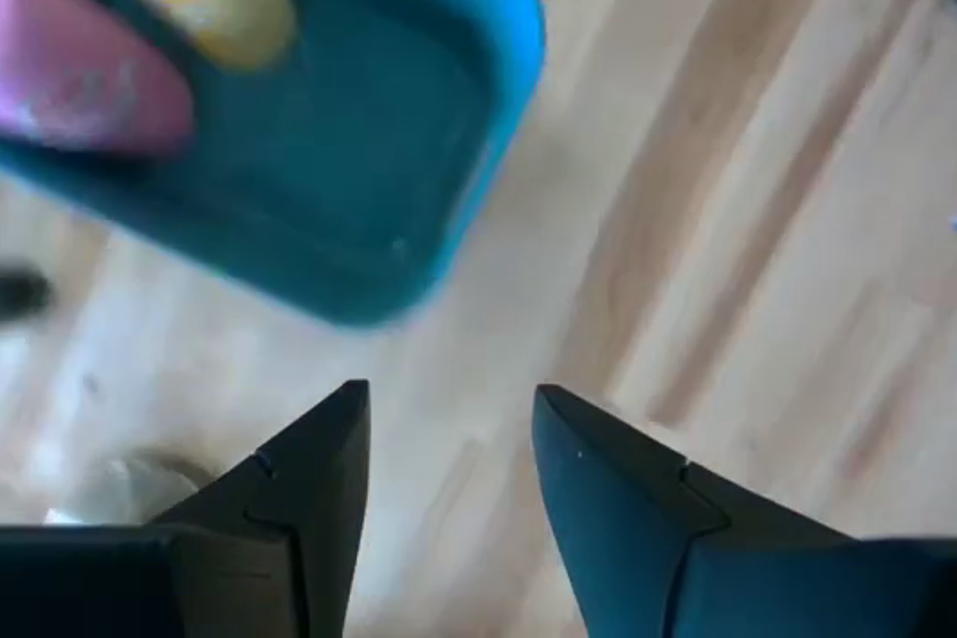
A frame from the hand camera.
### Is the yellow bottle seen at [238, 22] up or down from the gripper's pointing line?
Up

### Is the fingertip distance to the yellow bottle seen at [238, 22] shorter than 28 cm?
Yes

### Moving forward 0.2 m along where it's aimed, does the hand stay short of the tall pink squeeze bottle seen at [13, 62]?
No

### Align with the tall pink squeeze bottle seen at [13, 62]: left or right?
Left

